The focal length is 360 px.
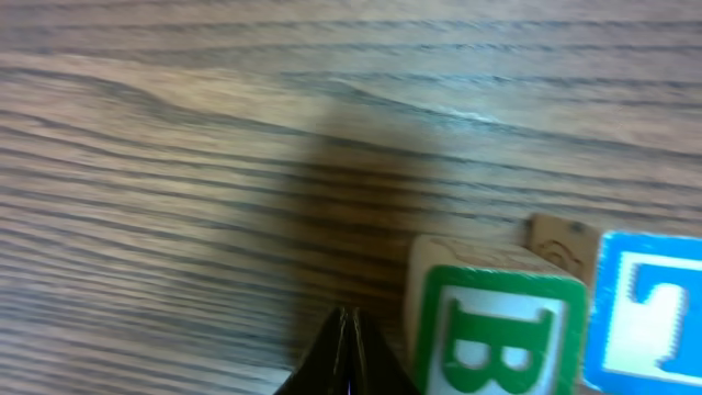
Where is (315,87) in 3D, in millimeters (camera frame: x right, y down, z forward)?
(-9, -29, 96)

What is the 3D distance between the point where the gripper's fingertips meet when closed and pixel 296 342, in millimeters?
17

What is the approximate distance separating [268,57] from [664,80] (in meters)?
0.101

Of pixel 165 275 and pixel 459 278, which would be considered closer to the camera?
pixel 459 278

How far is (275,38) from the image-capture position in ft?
0.317

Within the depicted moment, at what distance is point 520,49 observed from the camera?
9.0 cm

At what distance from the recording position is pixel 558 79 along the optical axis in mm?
90

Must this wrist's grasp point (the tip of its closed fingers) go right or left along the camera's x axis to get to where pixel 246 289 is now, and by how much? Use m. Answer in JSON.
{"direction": "left", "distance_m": 0.029}

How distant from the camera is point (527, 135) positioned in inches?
3.61

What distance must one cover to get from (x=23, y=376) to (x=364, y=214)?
0.391 ft

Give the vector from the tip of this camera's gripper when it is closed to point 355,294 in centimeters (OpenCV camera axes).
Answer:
(0.2, -0.8, 0.4)

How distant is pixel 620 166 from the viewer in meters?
0.090

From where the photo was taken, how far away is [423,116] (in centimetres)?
9.4

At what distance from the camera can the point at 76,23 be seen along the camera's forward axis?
10.2 centimetres

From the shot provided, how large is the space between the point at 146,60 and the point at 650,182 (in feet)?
0.457

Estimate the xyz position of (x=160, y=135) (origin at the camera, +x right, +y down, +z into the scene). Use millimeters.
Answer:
(-54, -17, 102)

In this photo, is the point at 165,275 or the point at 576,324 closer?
the point at 576,324

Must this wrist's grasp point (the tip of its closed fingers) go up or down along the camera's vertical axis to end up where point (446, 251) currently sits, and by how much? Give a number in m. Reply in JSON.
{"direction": "up", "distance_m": 0.023}

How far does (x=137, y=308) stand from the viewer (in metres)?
0.106

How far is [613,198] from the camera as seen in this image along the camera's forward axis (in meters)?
0.090

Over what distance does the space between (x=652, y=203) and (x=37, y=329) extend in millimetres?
179

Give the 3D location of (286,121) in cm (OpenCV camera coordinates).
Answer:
(-1.7, -2.1, 9.8)

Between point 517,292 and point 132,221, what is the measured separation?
103 millimetres

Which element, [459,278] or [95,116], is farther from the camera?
[95,116]
